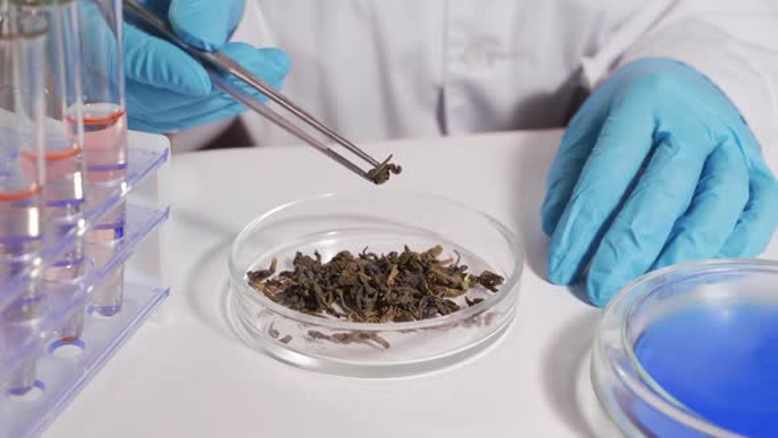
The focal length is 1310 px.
- how big is the pile of dried tea leaves lengthwise
Use cm.
= 8.6
- Depth estimate for the pile of dried tea leaves, please. Use cm.
= 44.8
